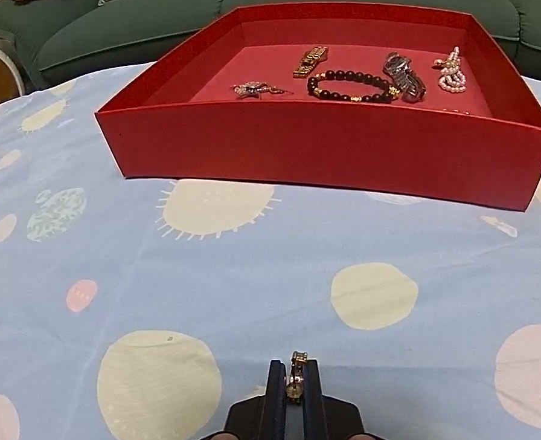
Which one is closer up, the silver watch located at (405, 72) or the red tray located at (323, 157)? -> The red tray
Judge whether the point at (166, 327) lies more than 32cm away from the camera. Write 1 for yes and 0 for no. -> 0
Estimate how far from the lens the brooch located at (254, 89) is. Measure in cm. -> 28.7cm
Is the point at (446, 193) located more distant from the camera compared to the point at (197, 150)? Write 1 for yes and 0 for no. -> 0
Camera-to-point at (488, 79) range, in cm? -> 23.4cm
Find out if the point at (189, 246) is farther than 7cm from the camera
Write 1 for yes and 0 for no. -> 1
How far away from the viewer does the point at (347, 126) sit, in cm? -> 15.9cm
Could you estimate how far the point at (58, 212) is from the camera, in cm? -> 22.1cm
